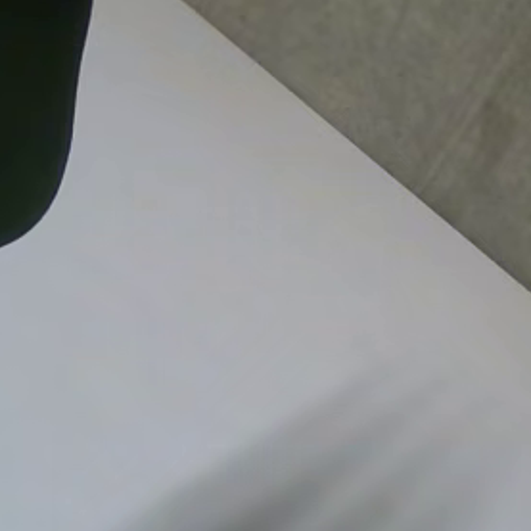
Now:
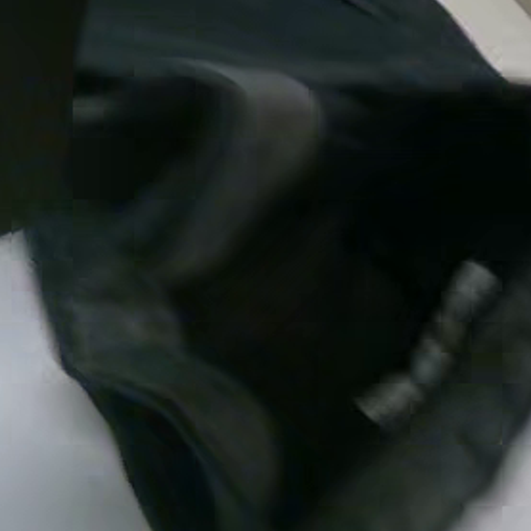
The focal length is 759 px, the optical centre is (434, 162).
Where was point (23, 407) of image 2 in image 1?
out of view
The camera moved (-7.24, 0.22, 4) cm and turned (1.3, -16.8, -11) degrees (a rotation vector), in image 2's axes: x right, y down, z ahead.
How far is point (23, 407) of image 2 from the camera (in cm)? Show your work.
In image 1: out of view, so can't triangulate
Depth by eye ~ 21.5 cm
